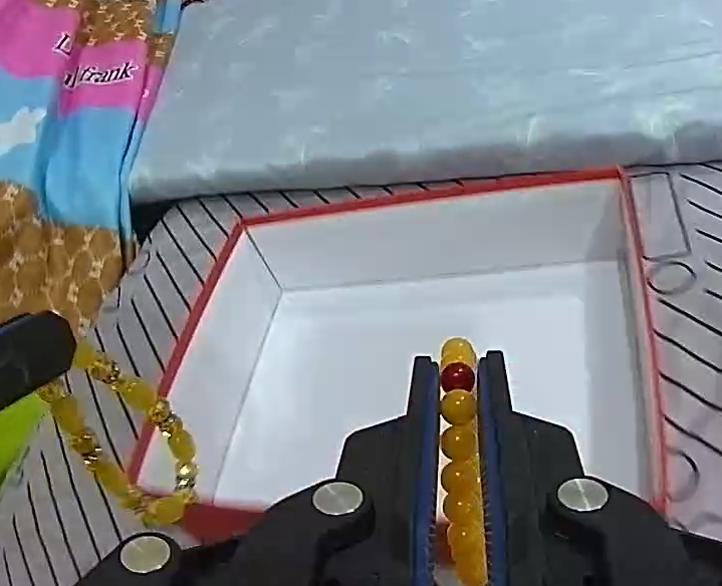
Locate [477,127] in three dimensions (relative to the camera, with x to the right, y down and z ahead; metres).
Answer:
(0.079, -0.113, 0.410)

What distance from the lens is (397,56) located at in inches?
20.50

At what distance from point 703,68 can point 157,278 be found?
1.449ft

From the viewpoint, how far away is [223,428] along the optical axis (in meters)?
0.342

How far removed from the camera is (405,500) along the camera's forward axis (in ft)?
0.261

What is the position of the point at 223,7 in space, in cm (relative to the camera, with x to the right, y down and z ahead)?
(-20.5, -39.2, 79.7)

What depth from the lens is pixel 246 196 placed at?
0.512 m

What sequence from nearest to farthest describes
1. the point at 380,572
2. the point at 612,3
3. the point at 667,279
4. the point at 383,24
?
the point at 380,572
the point at 667,279
the point at 612,3
the point at 383,24

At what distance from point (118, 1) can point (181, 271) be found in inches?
18.90

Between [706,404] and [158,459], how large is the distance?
26.2 centimetres

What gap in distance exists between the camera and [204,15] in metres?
0.798

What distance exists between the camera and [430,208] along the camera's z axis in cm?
33.8

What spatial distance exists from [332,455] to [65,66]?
0.536m

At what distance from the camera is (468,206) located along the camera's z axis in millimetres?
331

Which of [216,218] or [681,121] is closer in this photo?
[681,121]

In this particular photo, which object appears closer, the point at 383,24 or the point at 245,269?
the point at 245,269

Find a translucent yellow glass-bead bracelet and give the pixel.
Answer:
[123, 431]

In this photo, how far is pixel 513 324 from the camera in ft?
1.097
